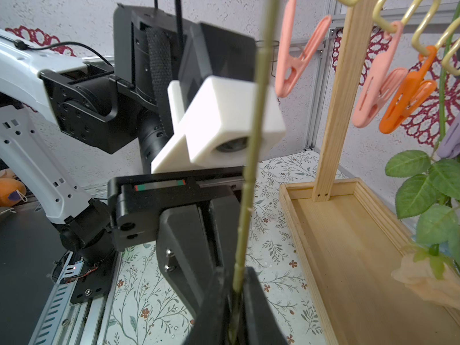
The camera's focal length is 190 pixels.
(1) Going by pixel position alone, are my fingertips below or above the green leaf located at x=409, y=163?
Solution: below
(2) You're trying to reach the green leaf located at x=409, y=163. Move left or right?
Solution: right
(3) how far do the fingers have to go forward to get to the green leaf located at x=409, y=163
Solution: about 0.169 m
